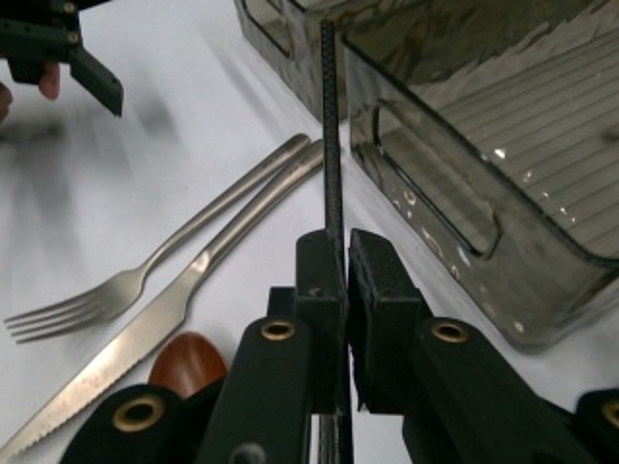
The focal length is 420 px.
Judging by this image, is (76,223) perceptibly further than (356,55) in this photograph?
Yes

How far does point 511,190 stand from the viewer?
0.446 feet

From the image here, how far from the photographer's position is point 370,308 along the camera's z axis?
0.245ft

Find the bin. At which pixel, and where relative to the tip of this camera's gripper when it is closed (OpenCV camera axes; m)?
(515,194), offset (0.060, -0.019, 0.022)

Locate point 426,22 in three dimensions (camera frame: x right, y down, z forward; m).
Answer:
(0.061, -0.110, 0.221)

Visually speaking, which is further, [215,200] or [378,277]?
[215,200]

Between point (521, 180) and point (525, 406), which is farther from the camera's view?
point (521, 180)

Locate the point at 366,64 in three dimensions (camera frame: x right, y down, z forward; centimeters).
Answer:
(2.5, -7.4, 18.6)

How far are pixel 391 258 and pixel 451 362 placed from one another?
29 millimetres

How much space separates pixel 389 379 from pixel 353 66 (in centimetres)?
16.2

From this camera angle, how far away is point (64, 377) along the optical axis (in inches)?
7.73

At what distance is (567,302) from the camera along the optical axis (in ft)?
0.461

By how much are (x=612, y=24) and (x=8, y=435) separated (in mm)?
429

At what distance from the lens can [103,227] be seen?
25.0cm

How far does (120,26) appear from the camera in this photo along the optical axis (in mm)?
397

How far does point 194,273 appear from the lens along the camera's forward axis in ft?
0.710

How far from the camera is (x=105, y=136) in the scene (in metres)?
0.302

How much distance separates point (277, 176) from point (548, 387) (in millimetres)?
168
